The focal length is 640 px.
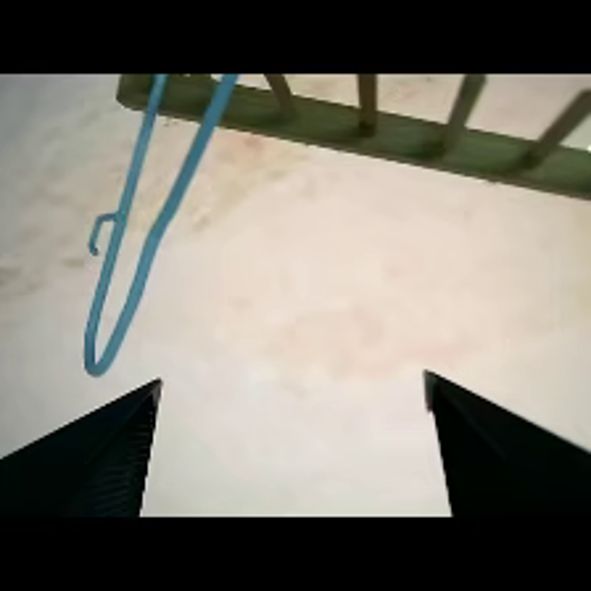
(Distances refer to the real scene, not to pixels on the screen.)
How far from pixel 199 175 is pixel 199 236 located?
0.033 meters

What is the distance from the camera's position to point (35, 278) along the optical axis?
352 millimetres

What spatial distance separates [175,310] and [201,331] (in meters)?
0.018

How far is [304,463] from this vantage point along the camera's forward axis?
1.062 feet

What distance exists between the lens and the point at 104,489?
3.71 inches

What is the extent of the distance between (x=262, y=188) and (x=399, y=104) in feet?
0.269

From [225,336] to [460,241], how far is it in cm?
12.9

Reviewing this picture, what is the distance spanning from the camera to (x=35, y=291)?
13.84 inches

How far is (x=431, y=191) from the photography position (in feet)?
1.045

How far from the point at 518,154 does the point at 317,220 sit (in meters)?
0.102

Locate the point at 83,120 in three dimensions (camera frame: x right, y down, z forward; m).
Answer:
(-0.107, -0.103, 0.352)

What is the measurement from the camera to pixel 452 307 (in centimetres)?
31.4

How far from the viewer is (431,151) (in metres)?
0.315

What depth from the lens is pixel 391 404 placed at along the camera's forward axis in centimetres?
31.7

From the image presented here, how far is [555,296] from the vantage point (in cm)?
30.7

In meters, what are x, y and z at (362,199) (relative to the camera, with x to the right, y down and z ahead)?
(0.045, -0.054, 0.324)

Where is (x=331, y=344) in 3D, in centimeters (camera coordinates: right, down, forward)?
(2.8, 2.0, 32.4)

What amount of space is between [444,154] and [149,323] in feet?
0.576
